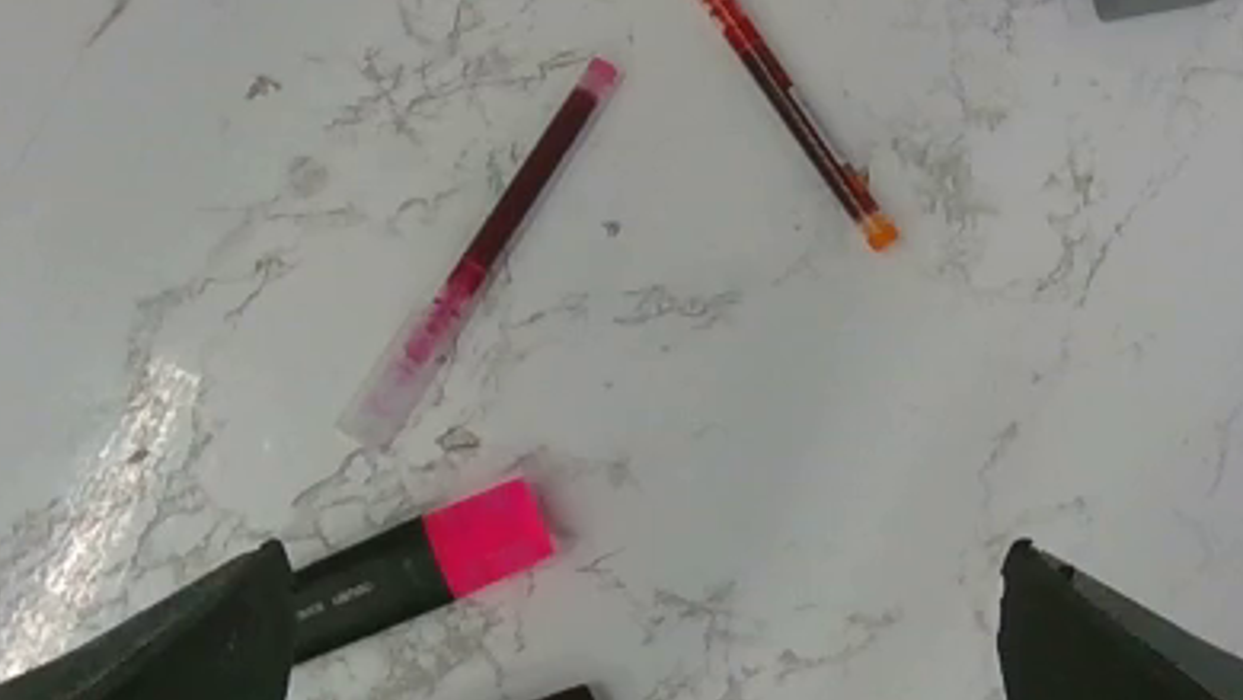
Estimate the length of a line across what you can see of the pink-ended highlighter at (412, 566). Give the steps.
Physical span ≈ 2.6 cm
Edge pixels: (396, 529), (431, 611)
Apparent span = √((431 - 396)² + (611 - 529)²) = 89 px
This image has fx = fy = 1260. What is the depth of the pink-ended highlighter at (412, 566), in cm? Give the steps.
Depth = focal length × physical span / apparent span = 1260 × 2.6 / 89 = 36.8 cm
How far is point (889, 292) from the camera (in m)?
0.398
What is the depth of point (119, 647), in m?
0.112
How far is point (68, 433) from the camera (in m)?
0.376
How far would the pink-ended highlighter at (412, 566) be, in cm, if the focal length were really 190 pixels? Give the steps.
Depth = focal length × physical span / apparent span = 190 × 2.6 / 89 = 5.6 cm
